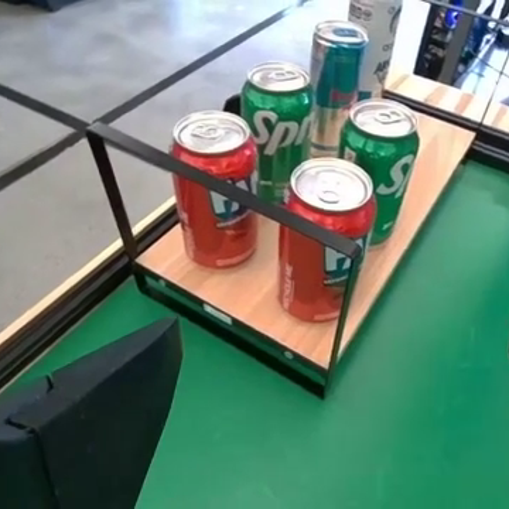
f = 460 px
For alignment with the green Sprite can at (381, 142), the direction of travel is right.
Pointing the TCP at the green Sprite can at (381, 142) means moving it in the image up.
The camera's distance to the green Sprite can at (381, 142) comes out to 0.357 m.
